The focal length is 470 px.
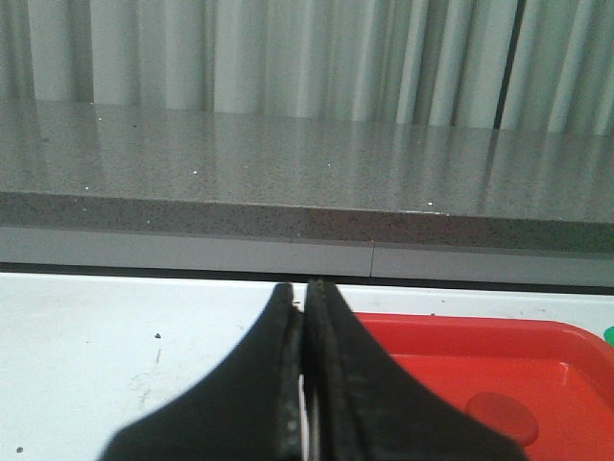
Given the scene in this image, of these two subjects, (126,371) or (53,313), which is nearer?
(126,371)

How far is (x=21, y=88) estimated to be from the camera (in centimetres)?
104.0

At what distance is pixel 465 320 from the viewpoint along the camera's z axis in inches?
17.28

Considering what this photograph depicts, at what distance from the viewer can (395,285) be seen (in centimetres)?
57.4

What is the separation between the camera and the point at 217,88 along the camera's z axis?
102.4 cm

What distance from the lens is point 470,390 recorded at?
390 millimetres

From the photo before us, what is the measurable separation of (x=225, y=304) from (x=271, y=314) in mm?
412

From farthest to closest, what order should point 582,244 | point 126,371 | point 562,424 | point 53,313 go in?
point 582,244
point 53,313
point 126,371
point 562,424

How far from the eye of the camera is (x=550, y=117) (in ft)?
3.44

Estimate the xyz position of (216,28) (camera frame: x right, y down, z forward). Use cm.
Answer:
(-19.0, -37.6, 98.4)

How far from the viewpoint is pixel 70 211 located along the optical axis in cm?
51.7

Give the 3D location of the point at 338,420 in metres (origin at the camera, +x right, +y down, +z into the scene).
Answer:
(0.005, 0.032, 0.072)

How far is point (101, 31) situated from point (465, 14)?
0.76m

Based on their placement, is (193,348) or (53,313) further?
(53,313)

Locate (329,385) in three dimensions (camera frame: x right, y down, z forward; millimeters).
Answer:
(4, 30, 80)

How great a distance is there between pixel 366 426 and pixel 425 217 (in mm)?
479

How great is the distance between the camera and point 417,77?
3.307ft

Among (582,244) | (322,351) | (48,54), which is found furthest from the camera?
(48,54)

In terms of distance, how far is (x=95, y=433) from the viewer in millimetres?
330

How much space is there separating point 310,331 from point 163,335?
37.4cm

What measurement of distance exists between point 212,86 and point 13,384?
79.7cm

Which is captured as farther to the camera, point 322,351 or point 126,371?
point 126,371

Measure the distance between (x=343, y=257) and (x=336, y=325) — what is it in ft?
1.51
